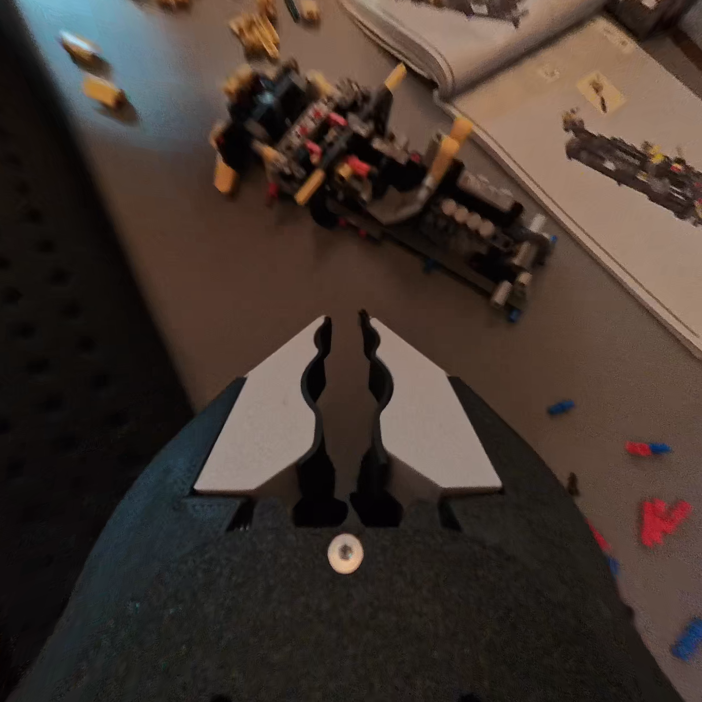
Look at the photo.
Query: Roughly how far is point column 162, row 58 from point column 479, row 86 in the actual scene, in cm?
Result: 24.8 centimeters.
Query: Give me the depth of point column 534, row 258. Give it in cm.
Result: 19.6 centimeters.
Query: Along the optical axis, what's the offset from point column 282, row 440 to point column 60, row 174, in cm?
Result: 10.2 centimeters.
Query: which of point column 162, row 58 and point column 676, row 546 does the camera see from farther away
Result: Point column 162, row 58.
Query: Give me the direct distance from point column 676, row 546 to point column 534, row 258. Give it in cm.
Result: 18.9 centimeters.
